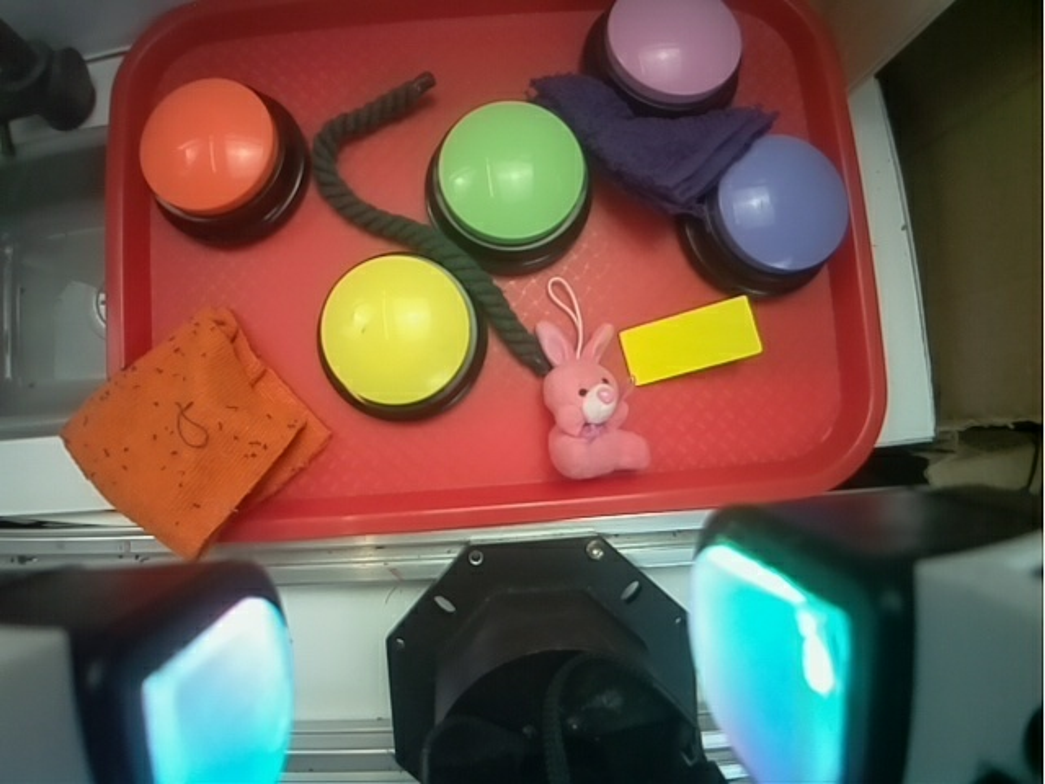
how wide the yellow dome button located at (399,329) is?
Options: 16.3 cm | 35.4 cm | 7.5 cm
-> 7.5 cm
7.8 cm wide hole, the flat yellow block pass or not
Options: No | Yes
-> Yes
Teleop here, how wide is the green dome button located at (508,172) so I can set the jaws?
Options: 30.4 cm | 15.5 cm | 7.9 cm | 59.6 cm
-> 7.9 cm
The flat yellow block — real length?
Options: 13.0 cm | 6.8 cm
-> 6.8 cm
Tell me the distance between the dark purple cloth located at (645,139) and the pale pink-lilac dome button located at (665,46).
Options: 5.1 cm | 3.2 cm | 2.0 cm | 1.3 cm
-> 5.1 cm
